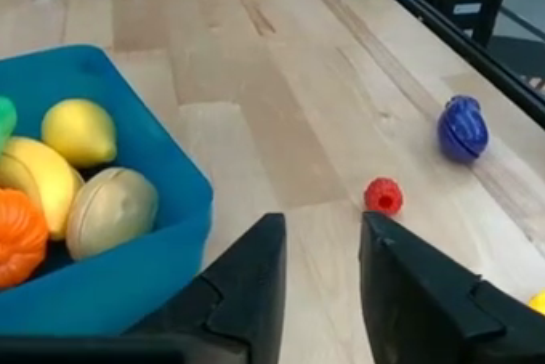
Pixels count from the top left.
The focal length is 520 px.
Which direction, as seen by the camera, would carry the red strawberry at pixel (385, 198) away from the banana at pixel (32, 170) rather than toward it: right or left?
Right
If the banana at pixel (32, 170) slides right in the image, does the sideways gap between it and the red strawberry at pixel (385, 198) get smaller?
Yes
